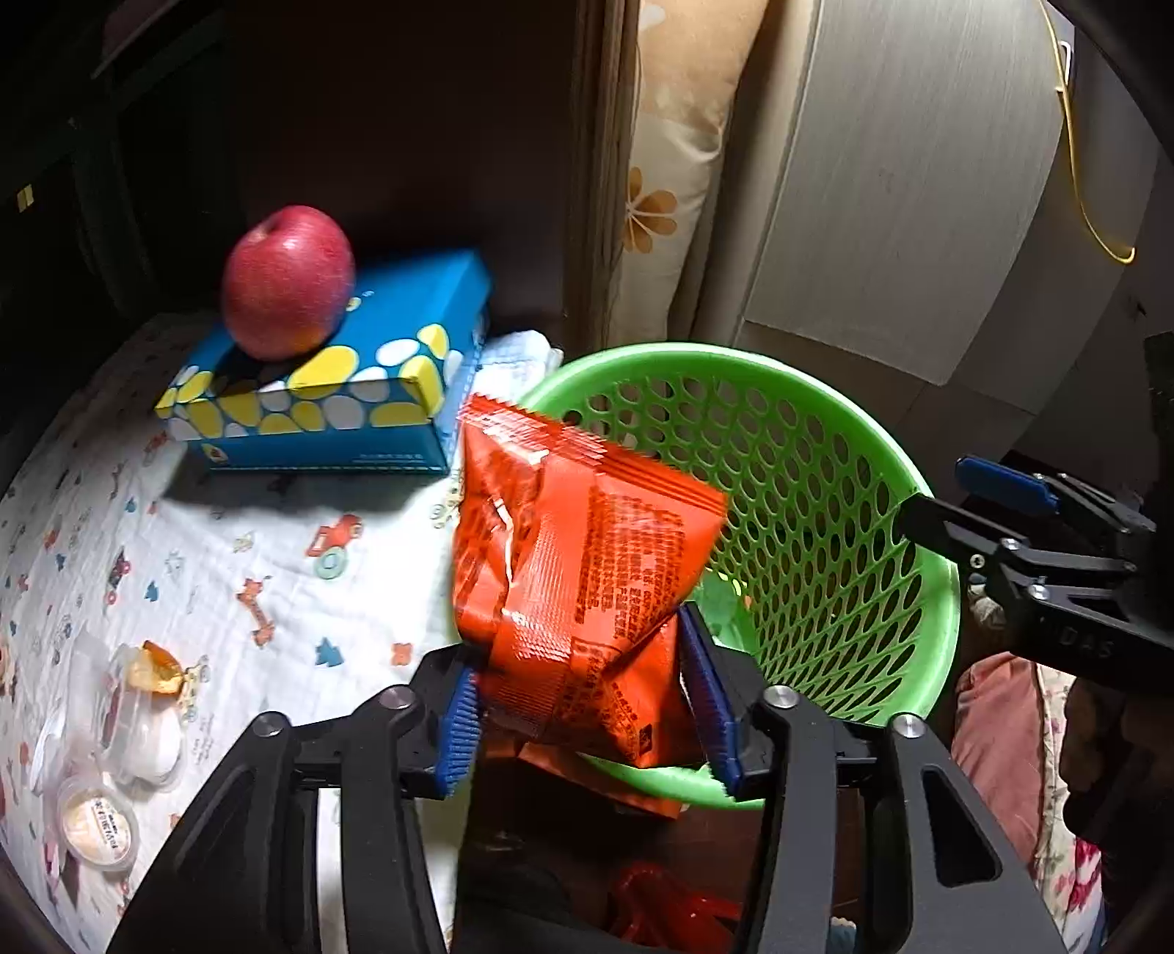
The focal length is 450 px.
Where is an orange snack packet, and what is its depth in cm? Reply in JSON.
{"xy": [580, 544], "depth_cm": 10.4}
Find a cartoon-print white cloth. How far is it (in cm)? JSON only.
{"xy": [303, 591], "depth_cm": 22.1}
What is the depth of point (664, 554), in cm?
10.9
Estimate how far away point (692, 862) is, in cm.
56.4
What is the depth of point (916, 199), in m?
0.334
